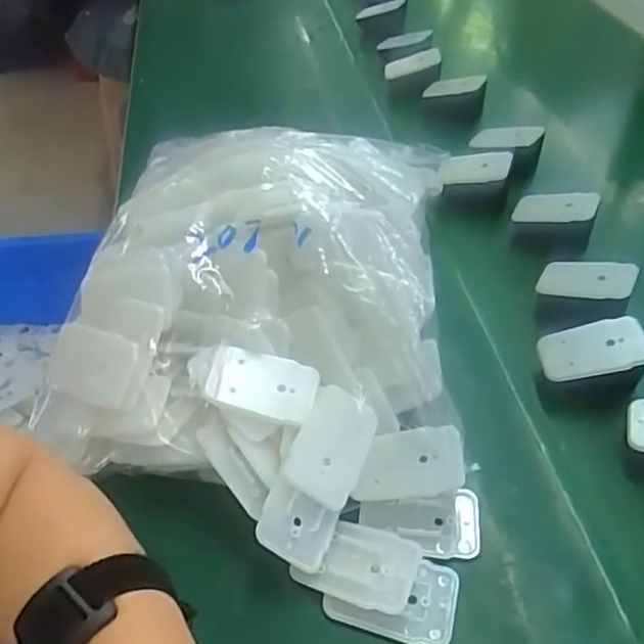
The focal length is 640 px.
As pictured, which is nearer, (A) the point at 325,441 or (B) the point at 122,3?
(A) the point at 325,441

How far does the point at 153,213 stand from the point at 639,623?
1.262ft

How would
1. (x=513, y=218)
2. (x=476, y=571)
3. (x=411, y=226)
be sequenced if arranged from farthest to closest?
(x=513, y=218) > (x=411, y=226) > (x=476, y=571)

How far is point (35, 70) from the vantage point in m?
2.078

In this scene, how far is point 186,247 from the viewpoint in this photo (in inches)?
16.48

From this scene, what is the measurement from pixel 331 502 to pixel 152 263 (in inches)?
7.40

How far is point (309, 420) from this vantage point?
38.7 centimetres

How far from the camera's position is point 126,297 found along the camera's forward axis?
16.20 inches

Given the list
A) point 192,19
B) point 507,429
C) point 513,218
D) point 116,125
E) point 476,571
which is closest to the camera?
point 476,571

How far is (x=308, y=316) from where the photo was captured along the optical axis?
445 millimetres

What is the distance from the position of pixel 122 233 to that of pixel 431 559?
11.62 inches

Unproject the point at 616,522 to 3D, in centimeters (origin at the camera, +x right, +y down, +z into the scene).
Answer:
(17.5, 11.9, 38.0)

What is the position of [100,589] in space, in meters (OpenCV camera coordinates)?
(-0.090, 0.109, 0.260)

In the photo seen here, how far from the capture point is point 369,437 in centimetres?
39.2

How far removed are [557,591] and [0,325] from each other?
741 mm

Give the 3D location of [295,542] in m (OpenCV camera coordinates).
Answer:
(-0.015, 0.123, 0.358)

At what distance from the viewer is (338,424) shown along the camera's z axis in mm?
390

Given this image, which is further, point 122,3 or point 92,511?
point 122,3

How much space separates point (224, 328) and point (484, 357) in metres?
0.197

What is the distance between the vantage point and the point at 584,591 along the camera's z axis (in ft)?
1.133

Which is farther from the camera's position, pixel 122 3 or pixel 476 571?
pixel 122 3

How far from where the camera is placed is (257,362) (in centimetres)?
40.2

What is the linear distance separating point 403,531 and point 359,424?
0.067 m
